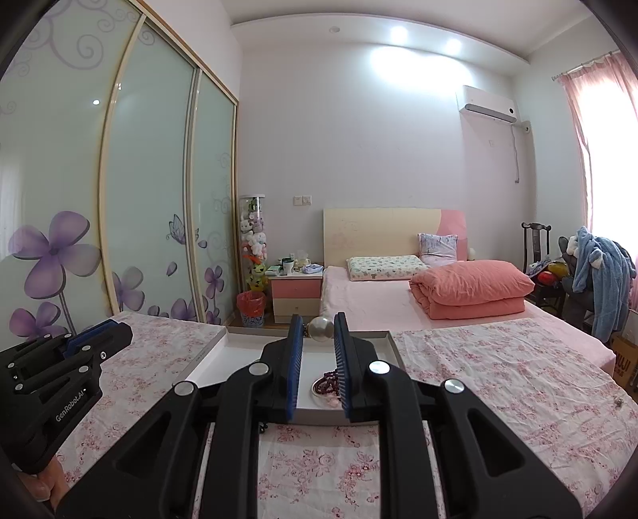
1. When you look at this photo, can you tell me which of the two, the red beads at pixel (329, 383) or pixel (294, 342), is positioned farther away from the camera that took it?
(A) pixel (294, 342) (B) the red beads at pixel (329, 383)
(B) the red beads at pixel (329, 383)
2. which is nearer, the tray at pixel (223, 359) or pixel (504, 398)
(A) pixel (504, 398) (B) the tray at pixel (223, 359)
(A) pixel (504, 398)
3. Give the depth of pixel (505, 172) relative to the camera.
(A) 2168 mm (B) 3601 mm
(A) 2168 mm
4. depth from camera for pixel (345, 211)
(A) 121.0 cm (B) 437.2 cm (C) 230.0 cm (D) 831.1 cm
(C) 230.0 cm
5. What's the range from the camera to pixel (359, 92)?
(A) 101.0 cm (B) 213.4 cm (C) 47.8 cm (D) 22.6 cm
(B) 213.4 cm
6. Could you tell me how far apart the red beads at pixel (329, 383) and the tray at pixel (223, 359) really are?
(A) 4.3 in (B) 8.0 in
(B) 8.0 in
